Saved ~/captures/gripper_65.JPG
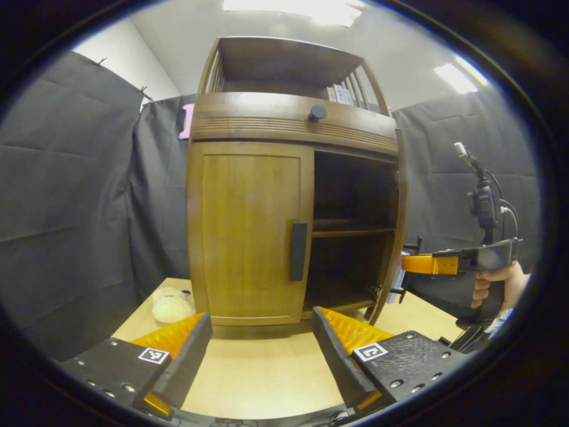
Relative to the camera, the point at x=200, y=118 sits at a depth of 0.361 meters.
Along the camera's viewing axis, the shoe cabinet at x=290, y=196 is 0.428 meters out.
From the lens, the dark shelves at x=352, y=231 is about 0.499 meters away.
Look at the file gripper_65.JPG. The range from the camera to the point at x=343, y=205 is 0.866 meters.
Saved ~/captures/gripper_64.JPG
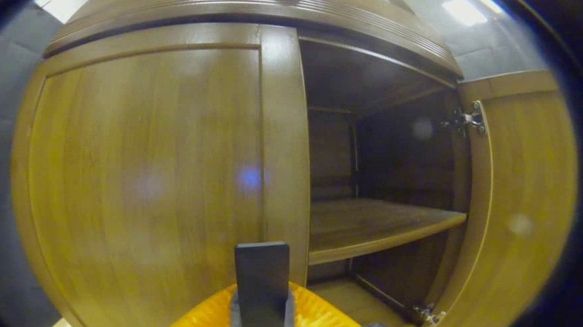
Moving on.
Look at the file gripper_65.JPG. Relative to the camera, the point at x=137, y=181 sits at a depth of 1.033 meters.
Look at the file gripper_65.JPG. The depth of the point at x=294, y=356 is 0.407 meters.
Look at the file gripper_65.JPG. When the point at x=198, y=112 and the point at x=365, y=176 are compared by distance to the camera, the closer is the point at x=198, y=112.
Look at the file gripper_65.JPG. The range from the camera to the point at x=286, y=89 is 0.742 meters.
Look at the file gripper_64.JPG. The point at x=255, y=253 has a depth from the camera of 0.101 meters.
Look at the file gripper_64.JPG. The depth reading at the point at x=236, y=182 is 0.140 meters.
